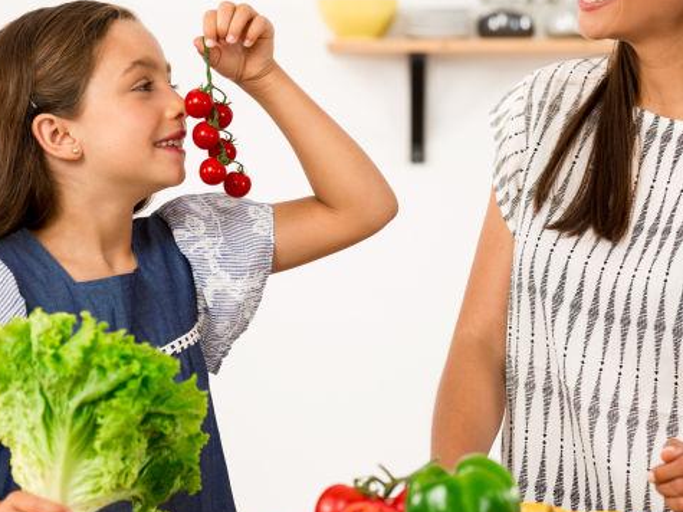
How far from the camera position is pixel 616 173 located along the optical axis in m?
2.00

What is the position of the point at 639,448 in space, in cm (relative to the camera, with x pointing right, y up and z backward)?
(39, -25, -196)

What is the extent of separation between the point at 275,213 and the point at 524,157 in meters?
0.37

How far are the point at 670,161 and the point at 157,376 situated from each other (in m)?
0.81

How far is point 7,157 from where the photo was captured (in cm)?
201

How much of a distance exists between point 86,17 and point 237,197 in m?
0.33

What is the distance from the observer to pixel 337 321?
4.18m

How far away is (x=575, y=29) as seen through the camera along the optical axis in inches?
155

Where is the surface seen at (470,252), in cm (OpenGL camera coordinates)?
(36, 1, -416)

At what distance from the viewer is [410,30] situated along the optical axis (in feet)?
13.1

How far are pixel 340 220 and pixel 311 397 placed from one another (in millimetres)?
2092

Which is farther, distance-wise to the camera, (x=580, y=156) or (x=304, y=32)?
(x=304, y=32)

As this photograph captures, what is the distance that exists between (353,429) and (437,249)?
56cm

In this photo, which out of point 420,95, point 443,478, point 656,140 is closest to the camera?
point 443,478

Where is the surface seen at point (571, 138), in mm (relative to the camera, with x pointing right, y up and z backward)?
(323, 164, -2080)

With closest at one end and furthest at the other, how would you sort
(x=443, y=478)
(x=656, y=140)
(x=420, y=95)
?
(x=443, y=478), (x=656, y=140), (x=420, y=95)

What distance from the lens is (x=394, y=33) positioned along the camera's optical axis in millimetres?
4104

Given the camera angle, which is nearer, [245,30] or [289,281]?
[245,30]

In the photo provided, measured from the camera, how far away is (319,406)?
419 cm

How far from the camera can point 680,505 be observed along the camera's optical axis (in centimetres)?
162

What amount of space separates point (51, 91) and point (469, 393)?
28.1 inches

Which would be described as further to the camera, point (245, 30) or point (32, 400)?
point (245, 30)

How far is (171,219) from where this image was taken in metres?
2.12
